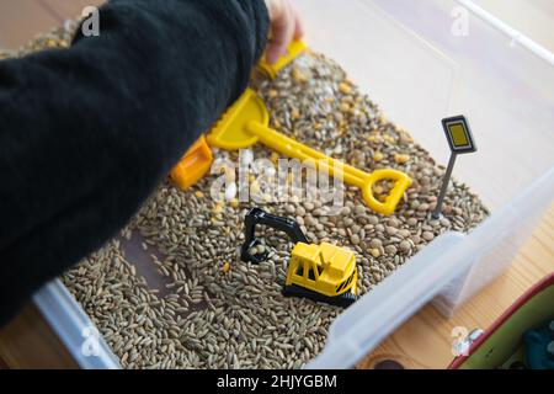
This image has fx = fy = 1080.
In the real world, how long is the yellow toy crane at pixel (307, 262)? That's around 0.083 meters.
how long is the sign post at pixel (457, 148) Roughly 0.065 meters at its longest.
Straight-line distance, the excavator black arm at pixel (273, 224) to the yellow toy crane at pixel (307, 262)? About 0.038 meters, straight-line.
what is distance between the sign post at pixel (457, 148) and the yellow toy shovel at pixel (256, 131) About 0.172 meters.
The sign post at pixel (457, 148) — depth? The sign post at pixel (457, 148) sits about 0.667 meters away.
